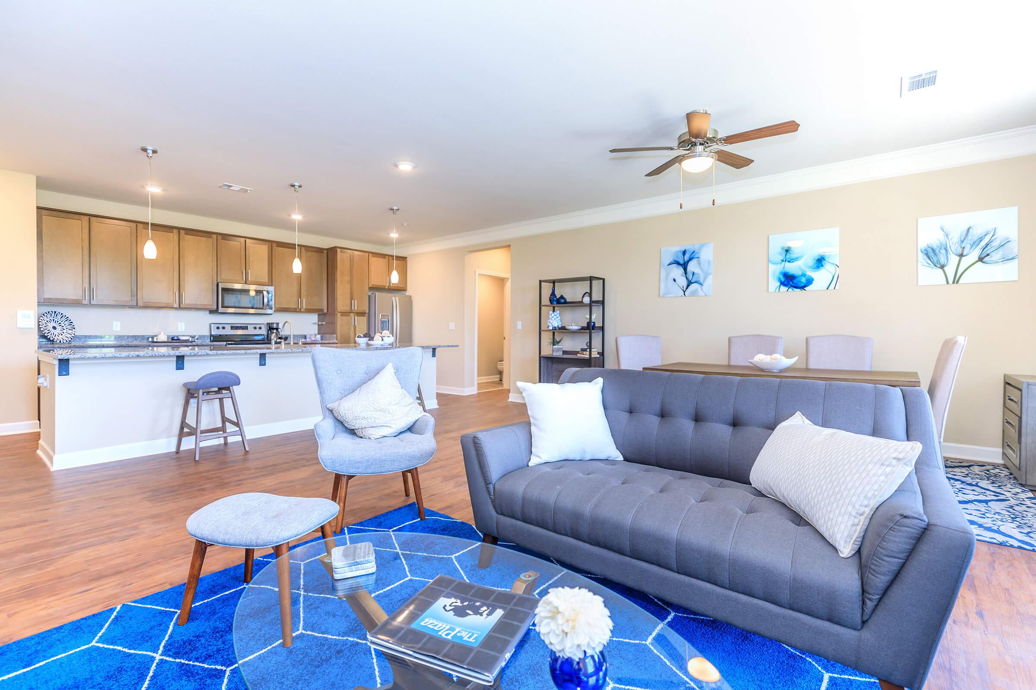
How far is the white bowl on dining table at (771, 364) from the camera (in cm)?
321.7
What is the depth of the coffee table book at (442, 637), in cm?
108.2
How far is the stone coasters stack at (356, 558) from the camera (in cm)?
143.3
